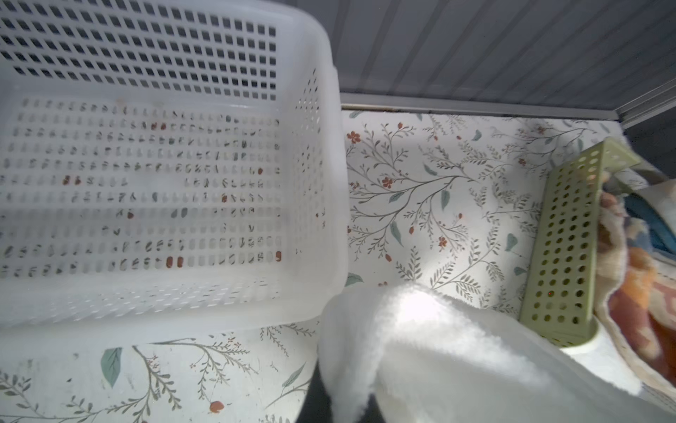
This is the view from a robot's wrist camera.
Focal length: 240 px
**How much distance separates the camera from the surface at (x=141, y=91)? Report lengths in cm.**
26.6cm.

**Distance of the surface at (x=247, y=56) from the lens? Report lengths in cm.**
25.2cm.

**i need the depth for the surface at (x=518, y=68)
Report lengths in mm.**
383mm.

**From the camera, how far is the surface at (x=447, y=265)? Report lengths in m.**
0.317m.

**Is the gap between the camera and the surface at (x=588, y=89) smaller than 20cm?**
Nope.

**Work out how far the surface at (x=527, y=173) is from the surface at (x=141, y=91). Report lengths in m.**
0.561m.

